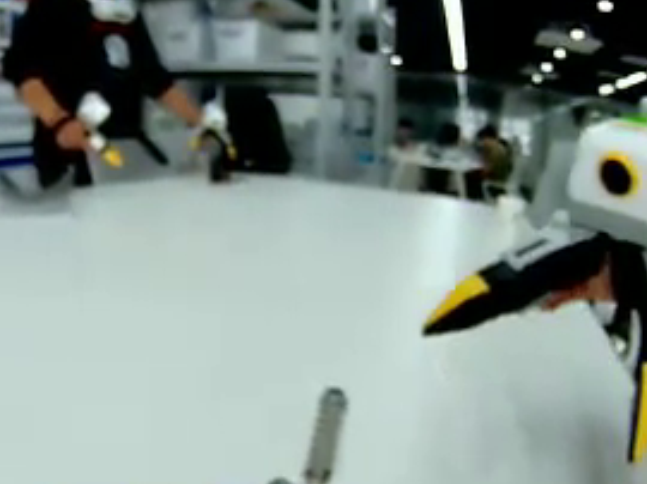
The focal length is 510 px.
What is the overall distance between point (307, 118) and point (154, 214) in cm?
223.7

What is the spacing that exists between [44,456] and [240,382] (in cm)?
16.1

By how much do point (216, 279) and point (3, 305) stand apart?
0.254 m

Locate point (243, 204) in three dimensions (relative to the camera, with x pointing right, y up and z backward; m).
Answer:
(-0.184, 0.085, -1.158)

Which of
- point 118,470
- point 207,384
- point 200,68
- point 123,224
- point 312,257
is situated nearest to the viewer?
point 118,470

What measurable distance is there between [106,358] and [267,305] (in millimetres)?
204

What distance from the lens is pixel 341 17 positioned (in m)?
2.772

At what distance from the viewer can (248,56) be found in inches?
98.17

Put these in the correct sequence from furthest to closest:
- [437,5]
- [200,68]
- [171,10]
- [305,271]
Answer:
1. [437,5]
2. [171,10]
3. [200,68]
4. [305,271]

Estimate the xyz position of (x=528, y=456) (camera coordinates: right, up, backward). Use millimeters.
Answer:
(153, -140, -313)

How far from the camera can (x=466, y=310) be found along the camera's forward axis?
0.293m

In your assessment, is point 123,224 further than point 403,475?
Yes

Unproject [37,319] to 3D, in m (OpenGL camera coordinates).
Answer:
(-0.265, -0.074, -0.416)

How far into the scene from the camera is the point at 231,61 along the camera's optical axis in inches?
99.20

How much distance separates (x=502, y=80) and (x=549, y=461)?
6899 millimetres

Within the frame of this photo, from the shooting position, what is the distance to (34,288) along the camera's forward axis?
0.494 m

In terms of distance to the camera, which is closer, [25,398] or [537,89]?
[25,398]

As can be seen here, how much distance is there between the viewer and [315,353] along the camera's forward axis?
0.437 m

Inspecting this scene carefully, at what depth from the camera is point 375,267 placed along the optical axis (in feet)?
2.441

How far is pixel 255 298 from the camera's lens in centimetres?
55.4

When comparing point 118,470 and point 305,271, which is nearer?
point 118,470

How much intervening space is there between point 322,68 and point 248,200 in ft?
3.851

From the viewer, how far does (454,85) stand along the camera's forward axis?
6.142m
